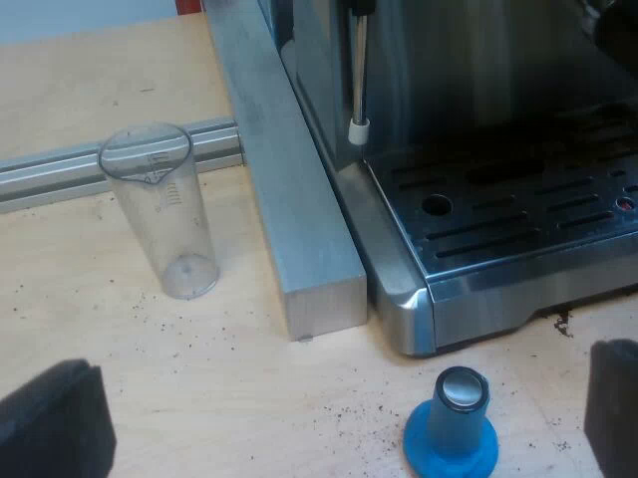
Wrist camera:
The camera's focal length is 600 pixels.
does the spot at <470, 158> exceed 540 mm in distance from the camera no
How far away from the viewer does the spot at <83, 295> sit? Roughly 424 mm from the viewpoint.
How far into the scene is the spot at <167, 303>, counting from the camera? The depth is 416 mm.
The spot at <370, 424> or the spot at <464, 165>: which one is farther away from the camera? the spot at <464, 165>
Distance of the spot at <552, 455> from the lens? Around 332 mm.
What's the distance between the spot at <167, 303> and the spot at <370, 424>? That's roughly 163 mm.
